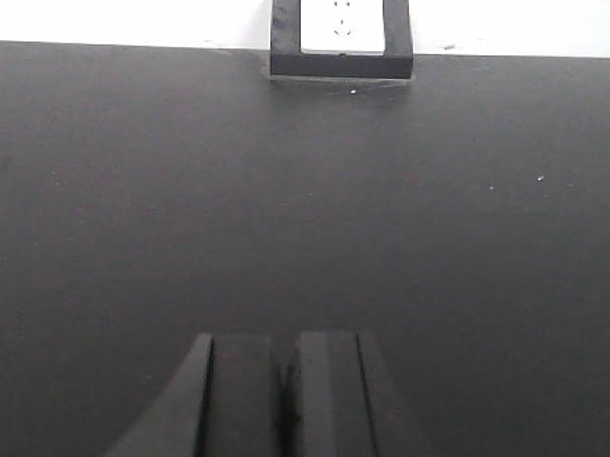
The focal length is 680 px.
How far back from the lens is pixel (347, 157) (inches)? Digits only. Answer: 21.4
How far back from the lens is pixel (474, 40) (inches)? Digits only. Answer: 30.8
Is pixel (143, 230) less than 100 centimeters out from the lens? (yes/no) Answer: Yes
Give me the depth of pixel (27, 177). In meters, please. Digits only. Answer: 0.488
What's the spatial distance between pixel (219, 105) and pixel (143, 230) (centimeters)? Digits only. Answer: 22.4
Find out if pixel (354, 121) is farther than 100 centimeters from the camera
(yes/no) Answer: No
